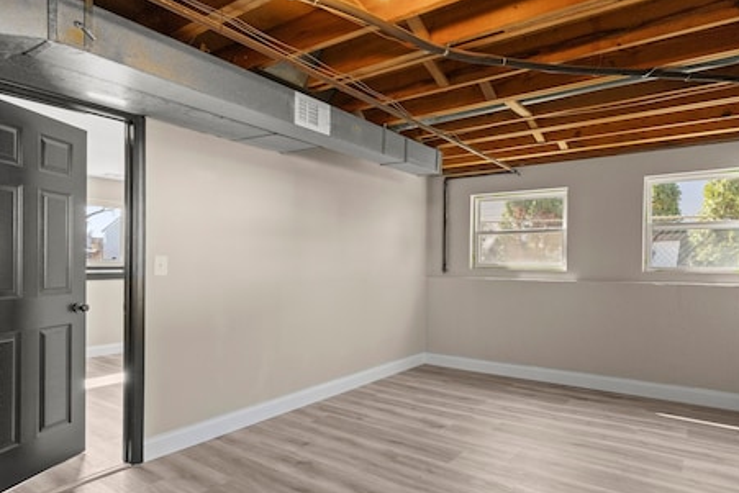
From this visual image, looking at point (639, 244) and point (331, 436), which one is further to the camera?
point (639, 244)

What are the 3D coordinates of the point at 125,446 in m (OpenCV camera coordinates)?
(-1.52, 1.26, 3.10)

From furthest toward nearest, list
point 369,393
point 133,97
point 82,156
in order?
1. point 369,393
2. point 82,156
3. point 133,97

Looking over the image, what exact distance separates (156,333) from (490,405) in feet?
9.15

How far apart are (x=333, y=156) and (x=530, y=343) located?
9.46 ft

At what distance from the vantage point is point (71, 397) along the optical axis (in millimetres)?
3148

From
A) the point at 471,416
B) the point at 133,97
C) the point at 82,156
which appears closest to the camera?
the point at 133,97

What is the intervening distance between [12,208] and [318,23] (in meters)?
1.91

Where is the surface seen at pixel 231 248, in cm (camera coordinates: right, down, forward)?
(-102, 2, 372)

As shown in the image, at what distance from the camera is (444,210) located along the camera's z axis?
6056 mm

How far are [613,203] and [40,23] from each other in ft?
15.6

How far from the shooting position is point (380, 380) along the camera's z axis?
5.09 meters

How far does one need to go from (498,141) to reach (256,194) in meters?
2.37

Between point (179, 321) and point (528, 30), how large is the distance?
2.79 meters

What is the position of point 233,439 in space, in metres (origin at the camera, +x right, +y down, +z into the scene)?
(-0.96, 1.39, 3.46)

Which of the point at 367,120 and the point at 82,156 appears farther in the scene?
the point at 367,120

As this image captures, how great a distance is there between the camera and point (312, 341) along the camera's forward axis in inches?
172

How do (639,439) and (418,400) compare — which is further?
(418,400)

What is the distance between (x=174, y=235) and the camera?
132 inches

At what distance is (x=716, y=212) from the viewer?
4368mm

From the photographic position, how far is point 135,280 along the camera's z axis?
3.14 metres

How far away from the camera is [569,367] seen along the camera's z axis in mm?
4862

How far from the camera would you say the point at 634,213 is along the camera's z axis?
4.71 metres
